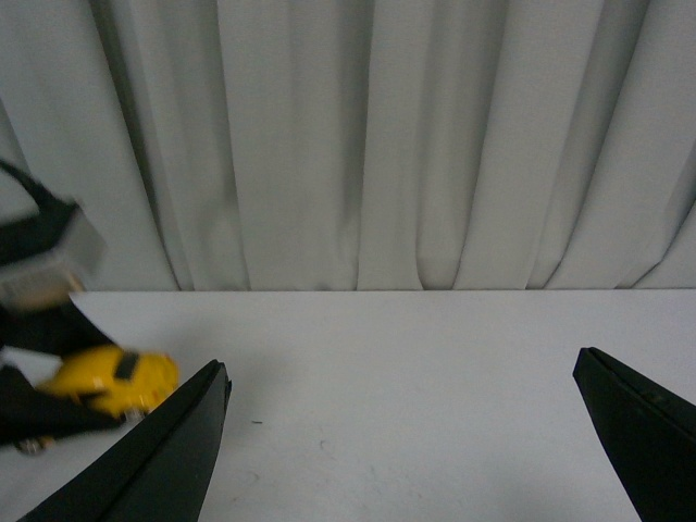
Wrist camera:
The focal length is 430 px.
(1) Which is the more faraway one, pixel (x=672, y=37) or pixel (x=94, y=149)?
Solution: pixel (x=94, y=149)
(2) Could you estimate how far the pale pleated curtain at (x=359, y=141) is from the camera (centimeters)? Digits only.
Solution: 46.6
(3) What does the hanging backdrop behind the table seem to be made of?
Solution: It seems to be made of fabric.
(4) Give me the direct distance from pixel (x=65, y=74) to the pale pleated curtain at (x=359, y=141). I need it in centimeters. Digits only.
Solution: 29.5
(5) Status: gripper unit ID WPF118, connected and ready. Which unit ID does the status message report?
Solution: WPF118
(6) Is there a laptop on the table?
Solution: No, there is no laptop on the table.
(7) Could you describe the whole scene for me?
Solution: A mostly bare white tabletop stands in front of a pale grey curtain hanging in folds. At the left, a blurry dark gripper-like device is next to a yellow toy car, and two dark finger tips reach in from the lower corners.
